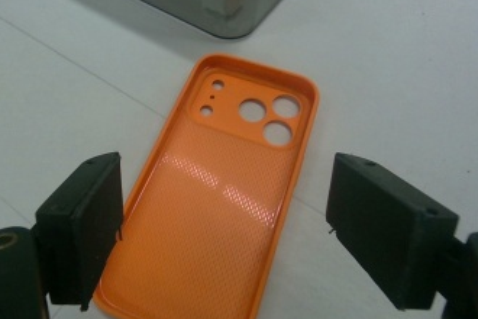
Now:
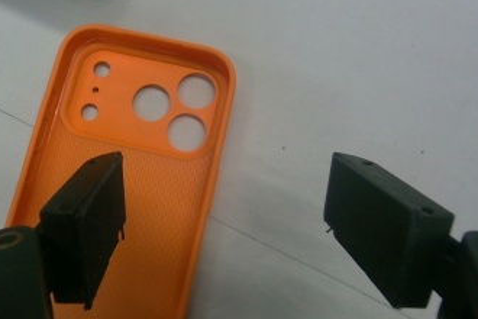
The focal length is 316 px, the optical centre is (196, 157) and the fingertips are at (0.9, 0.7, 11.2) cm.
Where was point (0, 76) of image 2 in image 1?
[144, 82]
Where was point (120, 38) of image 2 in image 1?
[236, 65]
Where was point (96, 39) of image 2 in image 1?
[217, 65]
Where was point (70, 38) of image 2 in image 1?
[202, 60]
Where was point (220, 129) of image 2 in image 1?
[305, 132]
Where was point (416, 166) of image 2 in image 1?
[463, 182]
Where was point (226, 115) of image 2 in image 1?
[310, 123]
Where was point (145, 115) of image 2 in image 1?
[247, 117]
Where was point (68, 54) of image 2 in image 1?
[198, 71]
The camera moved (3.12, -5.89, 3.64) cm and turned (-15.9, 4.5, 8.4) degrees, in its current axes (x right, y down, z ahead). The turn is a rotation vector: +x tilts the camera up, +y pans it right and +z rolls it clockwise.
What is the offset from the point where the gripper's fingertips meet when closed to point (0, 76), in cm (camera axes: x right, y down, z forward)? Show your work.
Match in image 1: (144, 82)
Lens distortion: small
Without the rotation = (144, 82) rotated by (15.9, -4.5, -8.4) degrees = (92, -10)
Shift in x = 92 - 0 = 92 px
Pixels from centre = 92 - 196 = -104 px
Depth = (focal length * move right - pixels from centre * move ahead) / shift = (316 * 3.12 - (-104) * 3.64) / 92 = (985.92 - (-378.56)) / 92 = 1364.48 / 92 = 14.8 cm
Right of the camera = (x - centre x) * depth / focal length = (0 - 196) * 14.8 / 316 = -9.2 cm
Down from the camera = (y - centre y) * depth / focal length = (76 - 157) * 14.8 / 316 = -3.8 cm
Offset = (right, down, depth) - fingertips = (-9.2, -3.8, 14.8) - (0.9, 0.7, 11.2) = (-10.1, -4.5, 3.6) cm
Between the fingers? no
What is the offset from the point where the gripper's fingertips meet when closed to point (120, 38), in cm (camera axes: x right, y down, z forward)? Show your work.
Match in image 1: (236, 65)
Lens distortion: small
Without the rotation = (236, 65) rotated by (15.9, -4.5, -8.4) degrees = (192, -44)
Shift in y = -44 - 38 = -82 px
Pixels from centre = -44 - 157 = -201 px
Depth = (focal length * move down - pixels from centre * move ahead) / shift = (316 * (-5.89) - (-201) * 3.64) / (-82) = (-1861.24 - (-731.64)) / (-82) = -1129.6 / (-82) = 13.8 cm
Right of the camera = (x - centre x) * depth / focal length = (120 - 196) * 13.8 / 316 = -3.3 cm
Down from the camera = (y - centre y) * depth / focal length = (38 - 157) * 13.8 / 316 = -5.2 cm
Offset = (right, down, depth) - fingertips = (-3.3, -5.2, 13.8) - (0.9, 0.7, 11.2) = (-4.2, -5.9, 2.6) cm
Between the fingers? no
